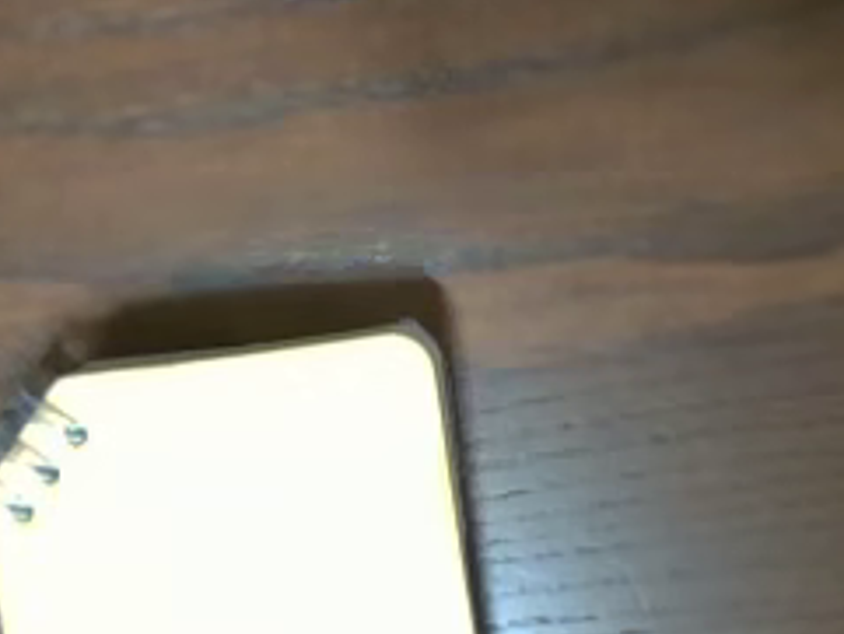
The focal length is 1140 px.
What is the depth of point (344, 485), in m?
0.182
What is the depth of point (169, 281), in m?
0.192
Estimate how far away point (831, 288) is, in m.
0.187
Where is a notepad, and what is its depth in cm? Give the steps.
Location: (215, 516)
Endpoints: (4, 632), (466, 574)
Apparent span = √((466 − 4)² + (632 − 574)²) = 466 px
Physical span ≈ 7.9 cm
Depth = focal length × physical span ÷ apparent span = 1140 × 7.9 ÷ 466 = 19.3 cm
